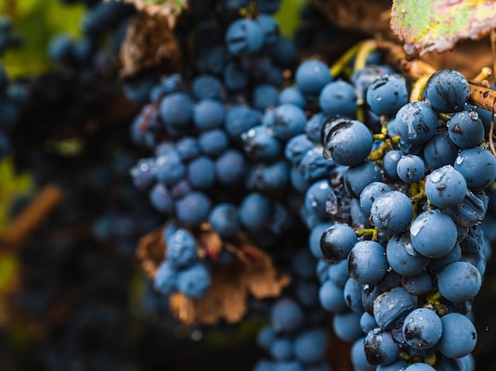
front-most of the blue grape @ column 433, row 234, the spot at pixel column 254, row 110: The blue grape @ column 433, row 234.
the spot at pixel column 99, row 139 depth beyond the spot at pixel column 215, row 158: 118 millimetres.
estimated depth of the dried brown leaf @ column 149, row 47: 383 millimetres.
d(the spot at pixel column 215, row 158, the blue grape @ column 433, row 234): 121 millimetres.
estimated depth of the spot at pixel column 254, row 260: 381 millimetres.
the dried brown leaf @ column 149, row 47 to the spot at pixel column 254, row 110 straight line: 52 millimetres.
